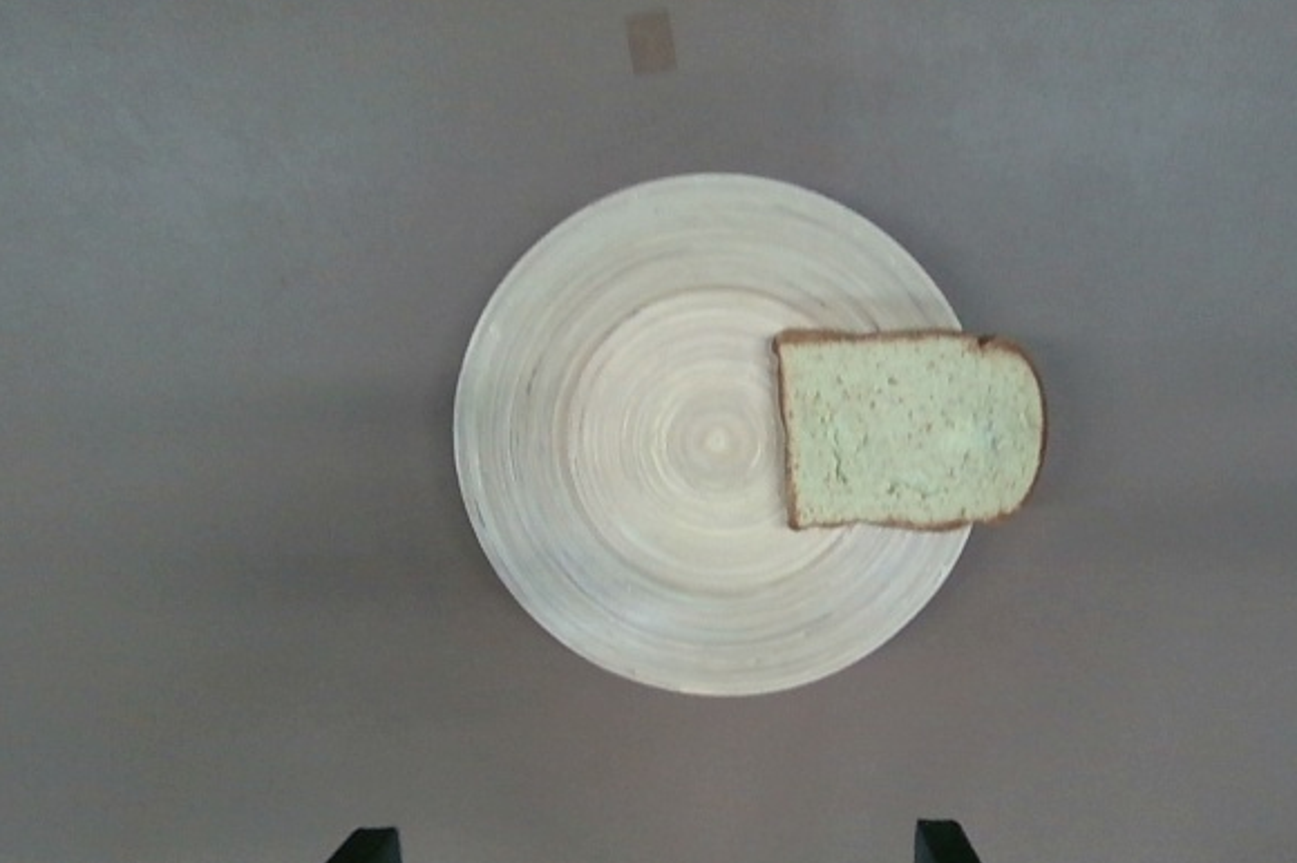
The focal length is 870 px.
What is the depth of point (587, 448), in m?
0.517
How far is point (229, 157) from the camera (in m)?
0.484
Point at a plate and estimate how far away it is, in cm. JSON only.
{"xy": [642, 481], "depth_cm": 52.6}
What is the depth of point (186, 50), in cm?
46.7
